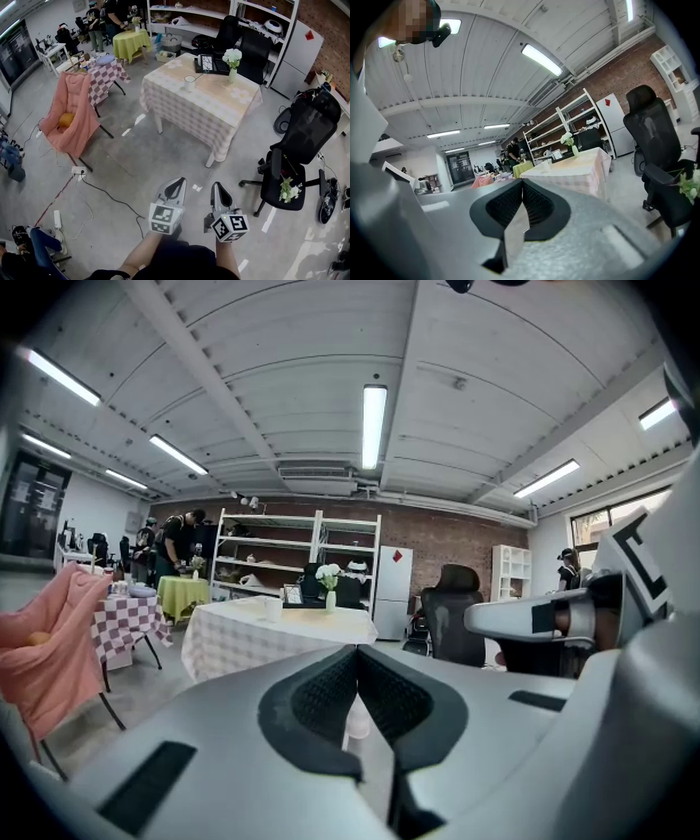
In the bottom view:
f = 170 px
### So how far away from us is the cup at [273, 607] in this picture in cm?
66

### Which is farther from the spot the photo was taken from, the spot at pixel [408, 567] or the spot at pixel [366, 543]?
spot at pixel [366, 543]

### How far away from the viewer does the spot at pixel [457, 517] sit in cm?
321

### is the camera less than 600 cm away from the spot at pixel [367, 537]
yep

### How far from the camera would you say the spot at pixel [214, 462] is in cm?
265

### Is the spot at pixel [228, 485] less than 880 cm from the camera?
yep

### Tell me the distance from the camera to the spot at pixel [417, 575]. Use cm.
316

